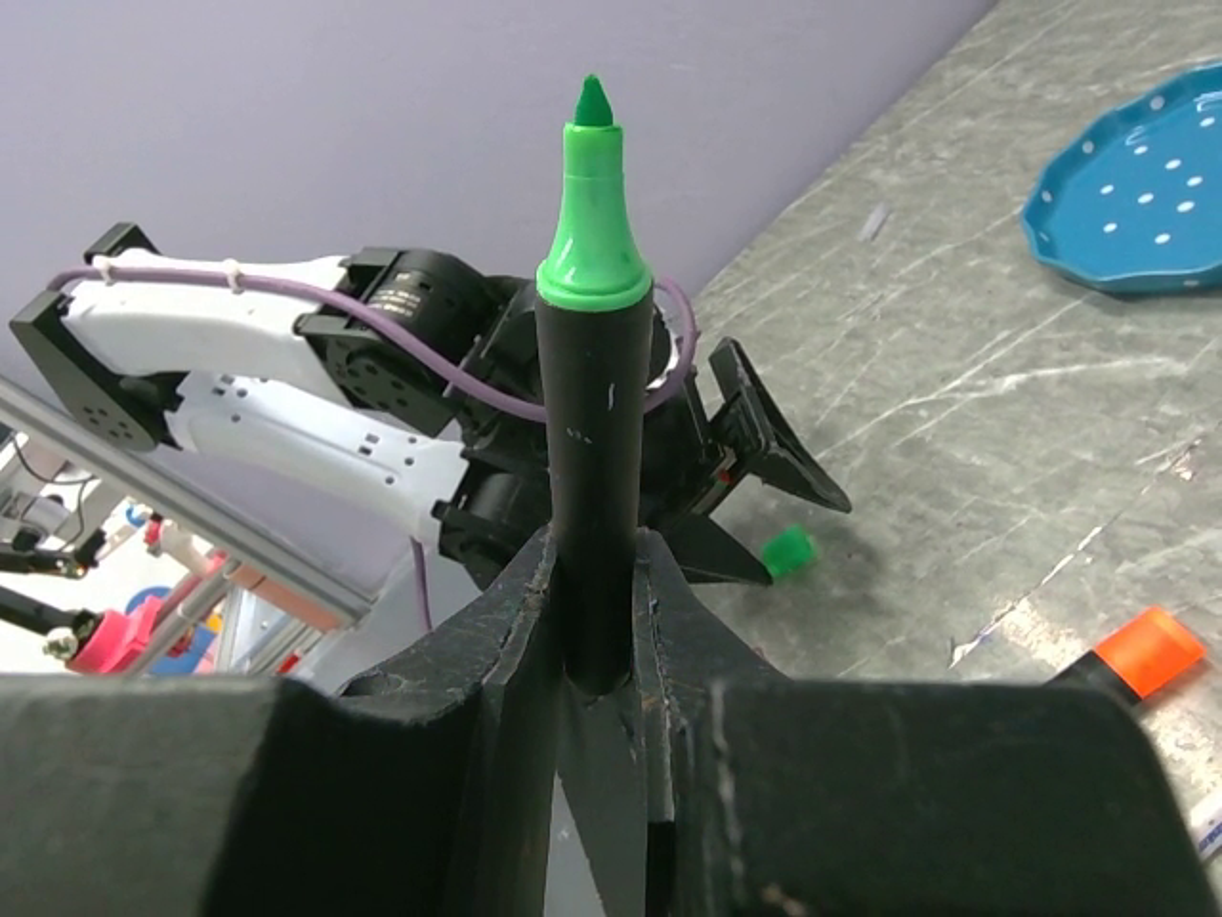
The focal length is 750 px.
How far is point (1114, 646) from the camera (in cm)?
32.3
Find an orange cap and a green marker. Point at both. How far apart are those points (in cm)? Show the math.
Orange cap: at (1152, 650), depth ≈ 31.2 cm
Green marker: at (596, 281), depth ≈ 9.7 cm
Gap in the image plane ≈ 24.8 cm
Depth gap = 31.2 - 9.7 = 21.5 cm
Total distance = √(gap in the image plane² + depth gap²) = √(24.8² + 21.5²) = 32.8 cm
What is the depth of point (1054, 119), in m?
0.597
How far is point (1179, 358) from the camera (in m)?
0.403
